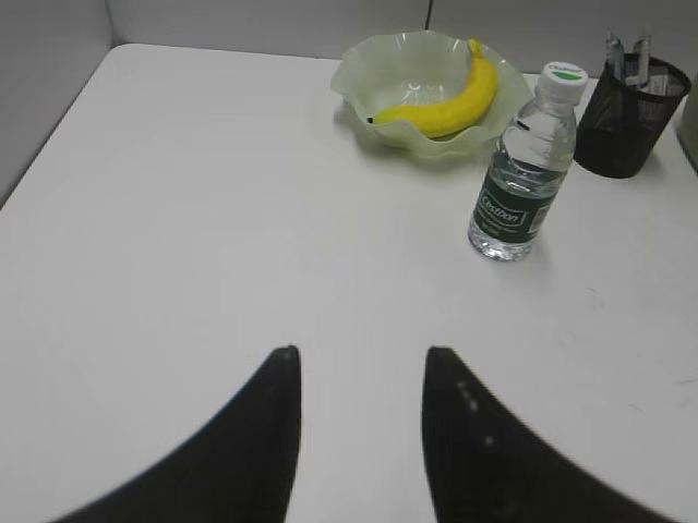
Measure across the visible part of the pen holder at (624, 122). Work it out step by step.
True span ≈ 7.5 cm
Opposite edges: (591, 98), (661, 133)
Span in pixels = √((661 − 591)² + (133 − 98)²) = 78 px
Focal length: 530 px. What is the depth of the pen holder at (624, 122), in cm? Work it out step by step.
Depth = focal length × true span ÷ span in pixels = 530 × 7.5 ÷ 78 = 51.0 cm
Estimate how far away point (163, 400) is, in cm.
36.7
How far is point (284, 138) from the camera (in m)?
0.577
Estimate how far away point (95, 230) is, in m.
0.468
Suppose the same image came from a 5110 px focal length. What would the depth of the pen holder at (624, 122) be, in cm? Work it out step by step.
Depth = focal length × true span ÷ span in pixels = 5110 × 7.5 ÷ 78 = 491.3 cm
